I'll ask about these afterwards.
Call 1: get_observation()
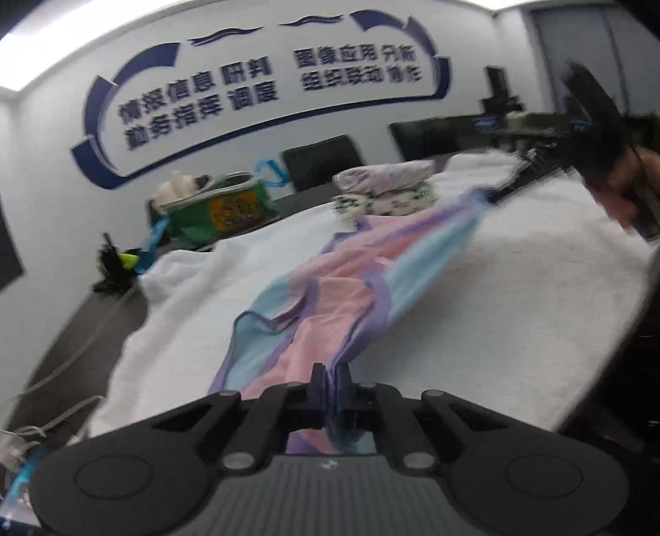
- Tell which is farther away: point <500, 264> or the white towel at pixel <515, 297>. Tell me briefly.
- That would be point <500, 264>.
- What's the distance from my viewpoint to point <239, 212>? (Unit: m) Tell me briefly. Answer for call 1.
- Around 0.749 m.
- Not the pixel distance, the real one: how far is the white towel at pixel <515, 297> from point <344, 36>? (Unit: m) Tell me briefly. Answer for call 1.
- It's about 3.201 m.
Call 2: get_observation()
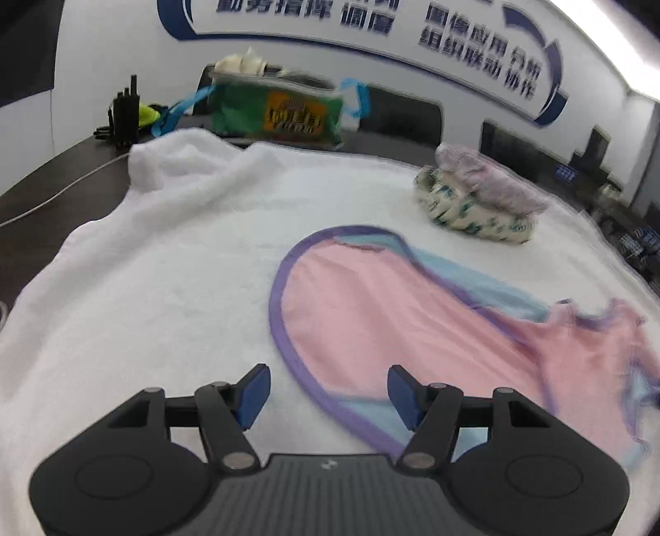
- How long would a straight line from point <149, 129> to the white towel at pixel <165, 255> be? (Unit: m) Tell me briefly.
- Approximately 0.603 m.
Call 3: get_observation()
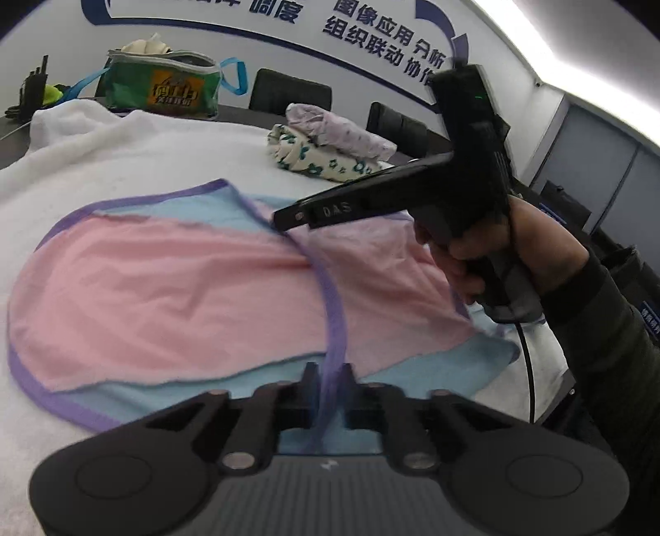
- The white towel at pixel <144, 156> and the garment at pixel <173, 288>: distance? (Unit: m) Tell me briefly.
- 0.271 m
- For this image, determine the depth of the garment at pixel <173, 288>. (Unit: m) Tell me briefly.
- About 0.180 m.
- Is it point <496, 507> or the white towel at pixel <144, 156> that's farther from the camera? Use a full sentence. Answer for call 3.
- The white towel at pixel <144, 156> is the more distant one.
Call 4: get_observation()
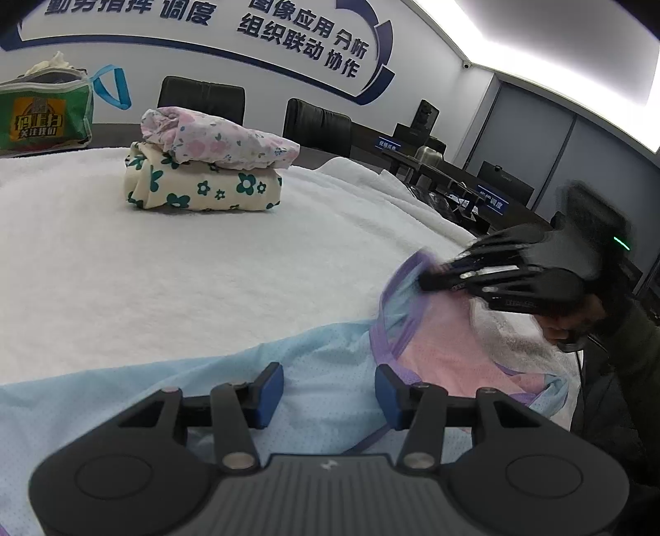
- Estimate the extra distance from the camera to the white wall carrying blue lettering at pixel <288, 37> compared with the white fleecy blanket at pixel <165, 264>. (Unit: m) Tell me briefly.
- It's 1.712 m farther away.
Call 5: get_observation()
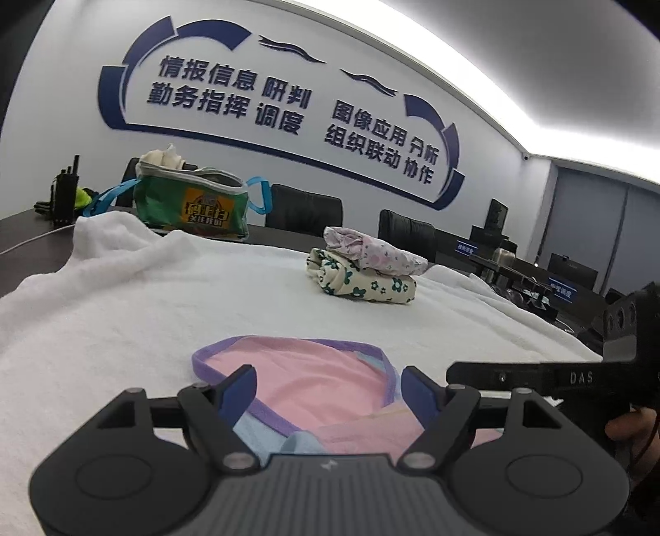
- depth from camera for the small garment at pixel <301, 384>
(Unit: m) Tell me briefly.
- Roughly 0.245 m.
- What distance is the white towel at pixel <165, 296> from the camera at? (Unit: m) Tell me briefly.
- Depth: 0.320 m.
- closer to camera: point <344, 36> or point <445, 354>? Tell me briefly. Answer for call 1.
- Point <445, 354> sits closer.
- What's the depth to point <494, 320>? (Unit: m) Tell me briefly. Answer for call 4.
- Depth: 0.341 m.
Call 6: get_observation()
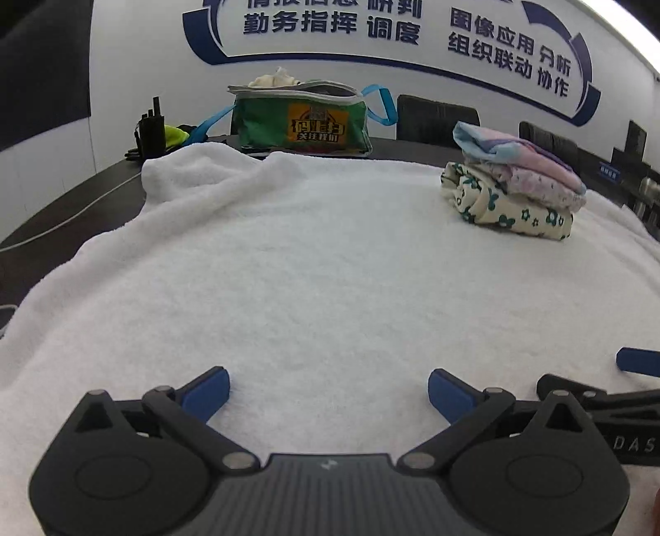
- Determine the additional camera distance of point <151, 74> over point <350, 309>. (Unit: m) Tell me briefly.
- About 1.522 m.
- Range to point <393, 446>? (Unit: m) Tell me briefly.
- Maybe 0.129 m.
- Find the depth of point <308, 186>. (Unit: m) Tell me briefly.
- About 0.401 m from the camera.
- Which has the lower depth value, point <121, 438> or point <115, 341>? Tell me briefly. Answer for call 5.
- Point <121, 438> is nearer.
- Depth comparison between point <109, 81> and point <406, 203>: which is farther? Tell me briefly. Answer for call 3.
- Point <109, 81>, it's more distant.
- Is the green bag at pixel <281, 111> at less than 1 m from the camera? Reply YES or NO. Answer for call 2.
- YES
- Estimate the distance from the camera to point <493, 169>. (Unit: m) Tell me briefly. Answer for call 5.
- 3.501 m or so.
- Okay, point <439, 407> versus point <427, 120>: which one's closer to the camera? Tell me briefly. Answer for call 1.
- That's point <439, 407>.
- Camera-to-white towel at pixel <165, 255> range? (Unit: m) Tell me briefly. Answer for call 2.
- 0.236 m or so.
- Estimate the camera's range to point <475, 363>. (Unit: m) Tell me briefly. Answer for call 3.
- 0.242 m from the camera.
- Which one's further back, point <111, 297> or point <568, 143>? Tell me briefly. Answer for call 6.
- Point <568, 143>, it's more distant.
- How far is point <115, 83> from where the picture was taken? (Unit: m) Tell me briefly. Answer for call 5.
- It's about 1.564 m away.
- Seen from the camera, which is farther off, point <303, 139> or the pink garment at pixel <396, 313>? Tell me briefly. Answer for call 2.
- Probably point <303, 139>.
